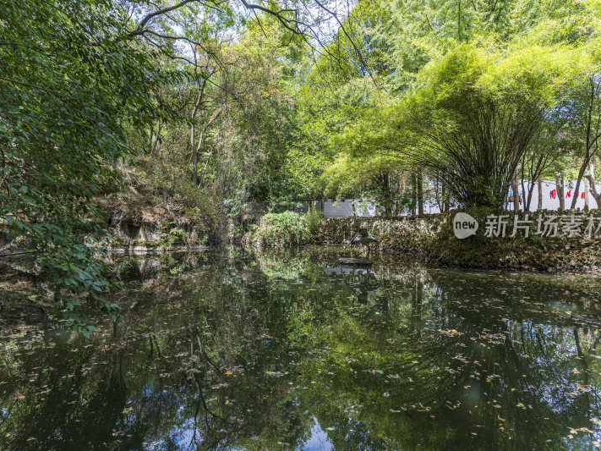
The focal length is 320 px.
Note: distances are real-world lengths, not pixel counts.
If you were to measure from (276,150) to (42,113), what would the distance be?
1553cm

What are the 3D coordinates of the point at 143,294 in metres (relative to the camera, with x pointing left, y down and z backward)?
(3.11, 1.35, -6.25)

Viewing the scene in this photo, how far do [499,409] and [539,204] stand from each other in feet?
48.9

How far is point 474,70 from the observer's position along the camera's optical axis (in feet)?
24.2

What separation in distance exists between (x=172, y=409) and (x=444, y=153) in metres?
10.0

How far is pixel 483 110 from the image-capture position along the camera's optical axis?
324 inches

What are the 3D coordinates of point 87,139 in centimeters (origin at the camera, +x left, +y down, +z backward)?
(160, -65, -238)

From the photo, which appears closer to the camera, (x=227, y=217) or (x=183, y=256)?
(x=183, y=256)

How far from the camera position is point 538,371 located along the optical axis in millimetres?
2984

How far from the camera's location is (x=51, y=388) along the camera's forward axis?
2.70 metres

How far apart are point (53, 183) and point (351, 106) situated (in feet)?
43.2

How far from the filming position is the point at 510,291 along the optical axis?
6.21 m

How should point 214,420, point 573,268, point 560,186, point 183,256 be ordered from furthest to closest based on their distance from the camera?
point 560,186, point 183,256, point 573,268, point 214,420

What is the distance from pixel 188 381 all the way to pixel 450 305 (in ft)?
14.0

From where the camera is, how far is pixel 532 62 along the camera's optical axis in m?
6.91

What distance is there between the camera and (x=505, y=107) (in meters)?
7.90

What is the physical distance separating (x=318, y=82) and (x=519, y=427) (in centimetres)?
1678

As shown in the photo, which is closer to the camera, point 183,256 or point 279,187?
point 183,256

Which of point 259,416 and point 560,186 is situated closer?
point 259,416

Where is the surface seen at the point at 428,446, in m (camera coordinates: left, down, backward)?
(-0.82, 1.41, -2.02)

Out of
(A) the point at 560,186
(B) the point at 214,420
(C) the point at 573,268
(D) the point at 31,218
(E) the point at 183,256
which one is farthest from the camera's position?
(A) the point at 560,186

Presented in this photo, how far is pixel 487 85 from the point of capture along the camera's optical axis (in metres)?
7.27

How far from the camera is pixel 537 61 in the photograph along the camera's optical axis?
271 inches
